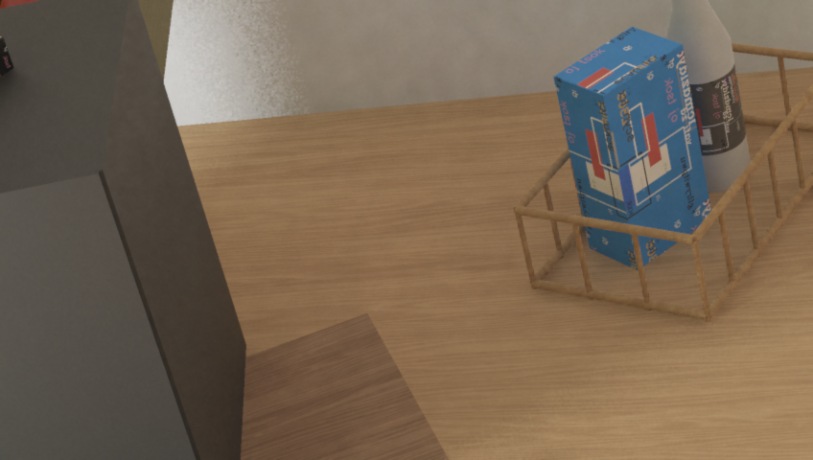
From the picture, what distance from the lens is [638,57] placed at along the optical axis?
2.007 meters

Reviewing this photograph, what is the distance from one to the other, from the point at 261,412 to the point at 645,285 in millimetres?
343

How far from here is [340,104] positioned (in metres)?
2.405

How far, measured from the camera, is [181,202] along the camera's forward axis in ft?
6.322

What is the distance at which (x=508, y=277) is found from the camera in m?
2.100

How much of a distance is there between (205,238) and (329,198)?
28.9 centimetres

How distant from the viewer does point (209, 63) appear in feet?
7.887

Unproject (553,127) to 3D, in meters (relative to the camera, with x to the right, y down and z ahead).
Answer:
(0.142, -0.099, 2.293)

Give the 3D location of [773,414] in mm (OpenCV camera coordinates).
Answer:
(289, 145, 1866)

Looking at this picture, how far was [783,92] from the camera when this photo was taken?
217.6cm

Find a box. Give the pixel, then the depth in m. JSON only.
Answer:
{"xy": [634, 142], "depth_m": 2.010}

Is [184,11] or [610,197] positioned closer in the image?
[610,197]

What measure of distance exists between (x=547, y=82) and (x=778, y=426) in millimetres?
597

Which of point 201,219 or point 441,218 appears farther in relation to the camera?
point 441,218

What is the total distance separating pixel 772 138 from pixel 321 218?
1.490 ft

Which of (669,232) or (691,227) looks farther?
(691,227)

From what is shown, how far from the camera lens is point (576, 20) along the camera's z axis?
2.299m

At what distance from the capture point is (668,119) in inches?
79.88
